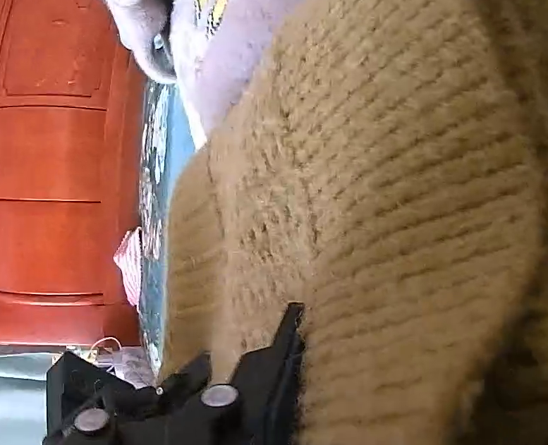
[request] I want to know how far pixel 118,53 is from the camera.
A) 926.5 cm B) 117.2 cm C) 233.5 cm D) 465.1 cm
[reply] B)
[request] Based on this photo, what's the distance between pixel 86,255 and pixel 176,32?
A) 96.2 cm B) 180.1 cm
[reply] A)
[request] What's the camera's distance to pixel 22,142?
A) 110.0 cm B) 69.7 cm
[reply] A)
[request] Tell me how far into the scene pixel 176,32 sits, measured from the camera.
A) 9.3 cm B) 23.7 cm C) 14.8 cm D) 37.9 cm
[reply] D)
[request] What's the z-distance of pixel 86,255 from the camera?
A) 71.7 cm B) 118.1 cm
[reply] B)
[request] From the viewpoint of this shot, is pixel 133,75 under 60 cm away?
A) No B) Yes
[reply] A)
